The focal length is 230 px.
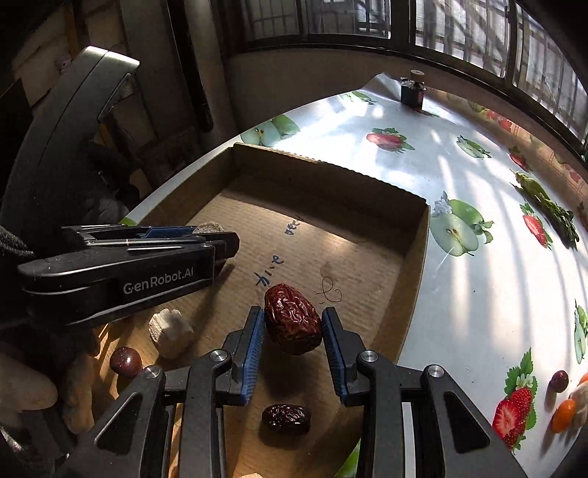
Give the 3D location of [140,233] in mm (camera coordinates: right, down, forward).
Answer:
(-108, -15, 136)

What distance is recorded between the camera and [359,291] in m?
0.154

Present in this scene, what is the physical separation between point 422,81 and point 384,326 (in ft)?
1.755

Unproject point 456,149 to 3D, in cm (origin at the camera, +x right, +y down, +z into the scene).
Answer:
(28.0, -17.7, 27.4)

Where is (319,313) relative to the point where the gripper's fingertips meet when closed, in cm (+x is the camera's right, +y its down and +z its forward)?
(1.8, 0.3, 1.6)

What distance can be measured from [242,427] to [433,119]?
0.580m

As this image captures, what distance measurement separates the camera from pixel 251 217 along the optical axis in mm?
201

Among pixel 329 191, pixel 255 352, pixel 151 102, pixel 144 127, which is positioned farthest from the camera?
pixel 144 127

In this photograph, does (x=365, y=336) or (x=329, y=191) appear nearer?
(x=365, y=336)

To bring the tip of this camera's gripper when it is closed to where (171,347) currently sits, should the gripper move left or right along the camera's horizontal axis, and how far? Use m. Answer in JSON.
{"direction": "left", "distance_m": 0.074}

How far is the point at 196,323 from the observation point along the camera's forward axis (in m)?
0.147

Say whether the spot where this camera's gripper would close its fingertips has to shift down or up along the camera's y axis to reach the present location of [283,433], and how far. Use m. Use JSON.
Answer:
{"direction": "down", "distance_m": 0.061}

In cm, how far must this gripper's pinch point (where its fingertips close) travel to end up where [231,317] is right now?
4.6

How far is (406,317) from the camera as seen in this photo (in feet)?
0.356

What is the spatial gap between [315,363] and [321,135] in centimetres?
29.7

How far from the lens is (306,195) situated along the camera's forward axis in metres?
0.210

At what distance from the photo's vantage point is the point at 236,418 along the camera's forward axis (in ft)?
0.356

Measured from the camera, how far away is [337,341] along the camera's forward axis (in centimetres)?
9.0

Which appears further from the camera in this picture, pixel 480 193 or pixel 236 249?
pixel 480 193

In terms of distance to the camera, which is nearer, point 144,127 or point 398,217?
point 398,217

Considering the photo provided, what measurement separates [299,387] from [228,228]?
14.2 centimetres

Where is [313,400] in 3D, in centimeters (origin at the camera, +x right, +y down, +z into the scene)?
(1.4, 8.8, 11.4)

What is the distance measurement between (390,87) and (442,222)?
1.511ft

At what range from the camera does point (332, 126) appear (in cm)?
31.7

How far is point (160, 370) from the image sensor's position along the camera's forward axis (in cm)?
6.4

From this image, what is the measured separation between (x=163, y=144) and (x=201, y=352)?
55.64 inches

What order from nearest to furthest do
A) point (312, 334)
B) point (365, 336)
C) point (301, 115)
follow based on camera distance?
1. point (312, 334)
2. point (365, 336)
3. point (301, 115)
